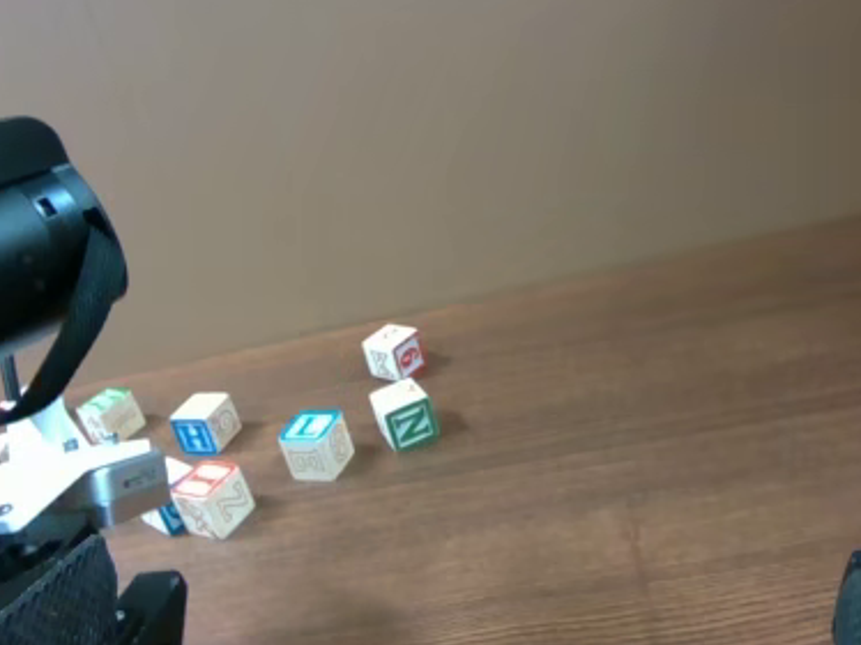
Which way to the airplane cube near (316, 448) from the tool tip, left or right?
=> left
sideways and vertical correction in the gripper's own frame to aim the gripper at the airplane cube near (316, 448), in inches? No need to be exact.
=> 4 left, 7 down
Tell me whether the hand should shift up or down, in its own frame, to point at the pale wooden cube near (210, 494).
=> down
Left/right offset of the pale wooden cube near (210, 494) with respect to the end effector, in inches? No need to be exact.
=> 6 left
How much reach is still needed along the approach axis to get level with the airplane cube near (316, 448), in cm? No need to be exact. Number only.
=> 29
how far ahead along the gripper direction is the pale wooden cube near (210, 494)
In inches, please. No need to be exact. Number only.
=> 10
